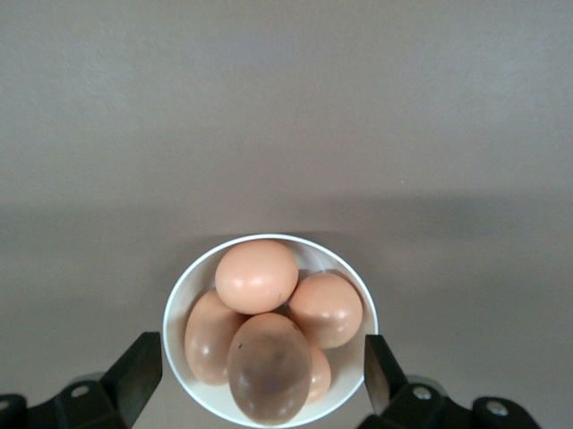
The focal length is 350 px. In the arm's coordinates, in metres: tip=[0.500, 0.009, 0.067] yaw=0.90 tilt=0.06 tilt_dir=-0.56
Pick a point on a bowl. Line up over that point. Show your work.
Bowl: pixel (315, 258)
Where the gripper would land: (265, 340)
Gap right in the picture ≈ 0.028 m
Gap up in the picture ≈ 0.026 m
Picture right, in the arm's axes = (cos(yaw), sin(yaw)) = (cos(0.90), sin(0.90)) = (0.622, 0.783)
Picture up, in the arm's axes = (-sin(yaw), cos(yaw)) = (-0.783, 0.622)
Move = gap right × picture right + gap up × picture up = 0.028 × (0.622, 0.783) + 0.026 × (-0.783, 0.622) = (-0.003, 0.038) m
Goal = tip + move = (0.500, 0.009) + (-0.003, 0.038) = (0.497, 0.047) m
Length of the move = √((-0.003)² + 0.038²) = 0.038 m
Lined up already (within 0.02 m)? 0.038 ≥ 0.02, so no
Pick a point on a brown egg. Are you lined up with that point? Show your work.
Brown egg: pixel (269, 353)
Where the gripper would land: (265, 340)
Gap right in the picture ≈ 0.002 m
Gap up in the picture ≈ -0.004 m
Picture right, in the arm's axes = (cos(yaw), sin(yaw)) = (cos(0.90), sin(0.90)) = (0.622, 0.783)
Picture up, in the arm's axes = (-sin(yaw), cos(yaw)) = (-0.783, 0.622)
Move = gap right × picture right + gap up × picture up = 0.002 × (0.622, 0.783) + (-0.004) × (-0.783, 0.622) = (0.004, -0.001) m
Goal = tip + move = (0.500, 0.009) + (0.004, -0.001) = (0.504, 0.008) m
Length of the move = √(0.004² + (-0.001)²) = 0.004 m
Lined up (within 0.02 m)? 0.004 < 0.02, so yes
